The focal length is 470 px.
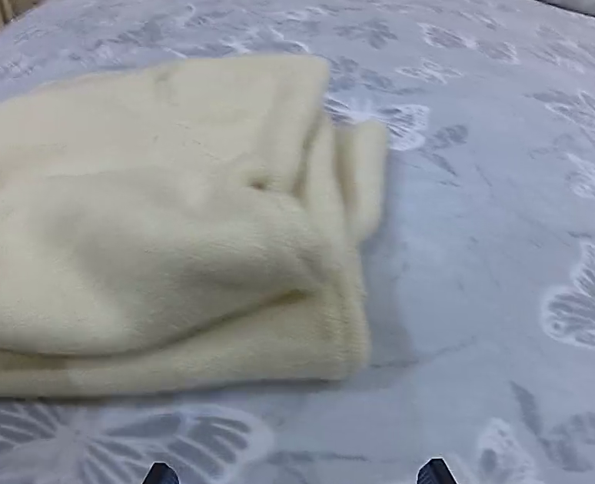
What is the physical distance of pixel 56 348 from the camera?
0.546 feet

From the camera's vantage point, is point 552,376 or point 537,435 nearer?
point 537,435

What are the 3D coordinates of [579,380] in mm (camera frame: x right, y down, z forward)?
(136, 59, 193)

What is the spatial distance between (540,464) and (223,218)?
159mm

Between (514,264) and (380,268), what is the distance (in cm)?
7.9

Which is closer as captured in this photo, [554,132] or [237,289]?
[237,289]

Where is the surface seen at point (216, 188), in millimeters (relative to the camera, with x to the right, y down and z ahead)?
(-31, -21, 180)

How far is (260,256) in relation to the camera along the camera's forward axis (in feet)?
0.477

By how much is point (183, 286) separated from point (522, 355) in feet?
0.517

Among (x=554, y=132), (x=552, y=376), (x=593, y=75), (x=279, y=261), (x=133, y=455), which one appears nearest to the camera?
(x=279, y=261)

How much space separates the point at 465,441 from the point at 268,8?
0.653 meters

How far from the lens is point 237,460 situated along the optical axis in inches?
6.72

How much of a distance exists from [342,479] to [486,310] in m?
0.115

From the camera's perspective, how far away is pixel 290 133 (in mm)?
236

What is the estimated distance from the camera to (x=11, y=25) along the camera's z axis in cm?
81.1

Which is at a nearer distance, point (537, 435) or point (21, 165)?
point (537, 435)

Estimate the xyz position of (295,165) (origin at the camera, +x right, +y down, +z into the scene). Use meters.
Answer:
(-0.001, -0.035, 0.212)

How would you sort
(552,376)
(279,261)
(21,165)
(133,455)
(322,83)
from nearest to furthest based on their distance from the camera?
1. (279,261)
2. (133,455)
3. (552,376)
4. (21,165)
5. (322,83)

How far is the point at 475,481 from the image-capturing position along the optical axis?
0.161 metres

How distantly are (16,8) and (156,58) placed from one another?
171.2 cm

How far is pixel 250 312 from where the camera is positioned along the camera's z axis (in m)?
0.175

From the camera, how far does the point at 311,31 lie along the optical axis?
55.1 cm

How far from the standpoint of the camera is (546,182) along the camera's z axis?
0.314 meters
